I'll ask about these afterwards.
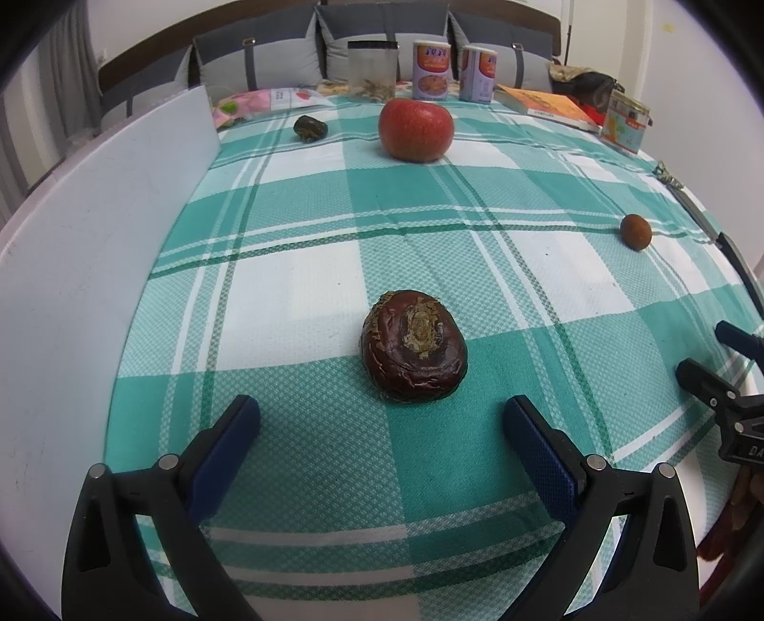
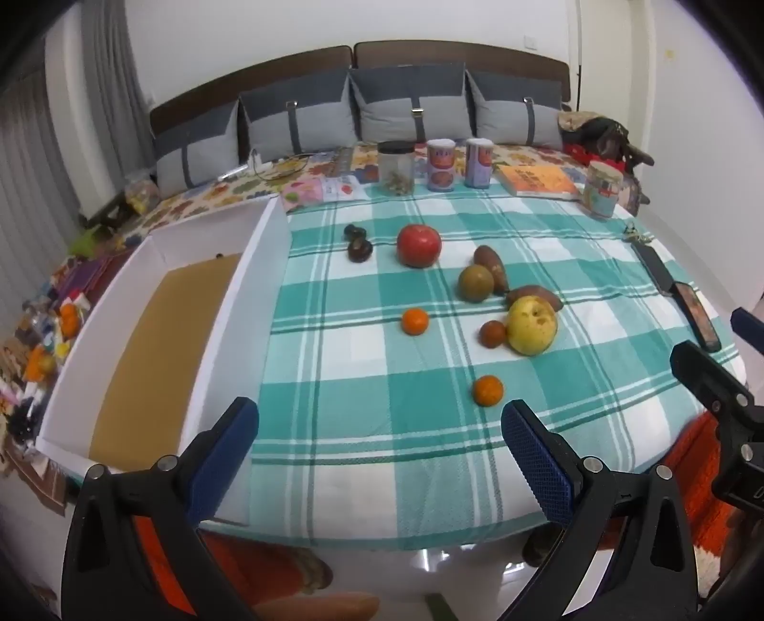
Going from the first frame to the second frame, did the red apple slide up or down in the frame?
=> down
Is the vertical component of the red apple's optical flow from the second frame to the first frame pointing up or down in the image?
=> up
